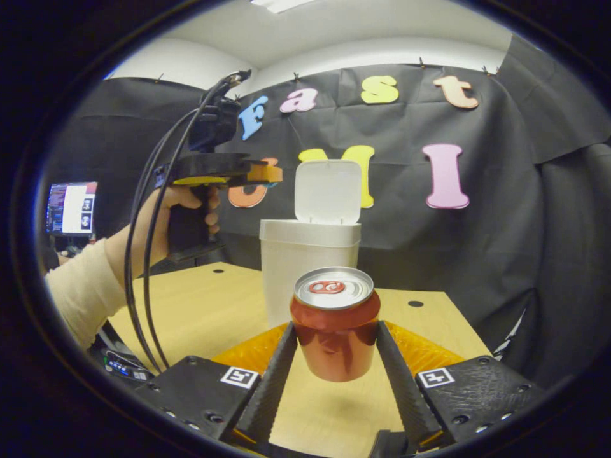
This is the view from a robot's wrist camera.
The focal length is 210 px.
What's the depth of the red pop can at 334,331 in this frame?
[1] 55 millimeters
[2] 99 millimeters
[2]

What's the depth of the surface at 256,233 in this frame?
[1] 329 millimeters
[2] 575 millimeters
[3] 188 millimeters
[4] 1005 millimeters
[4]

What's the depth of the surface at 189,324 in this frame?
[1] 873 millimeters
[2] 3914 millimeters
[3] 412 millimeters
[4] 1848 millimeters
[3]

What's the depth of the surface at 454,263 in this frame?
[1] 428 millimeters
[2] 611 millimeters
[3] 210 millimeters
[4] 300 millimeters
[2]

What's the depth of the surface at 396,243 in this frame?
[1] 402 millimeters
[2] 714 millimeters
[2]

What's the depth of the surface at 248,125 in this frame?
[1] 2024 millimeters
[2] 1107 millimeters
[2]

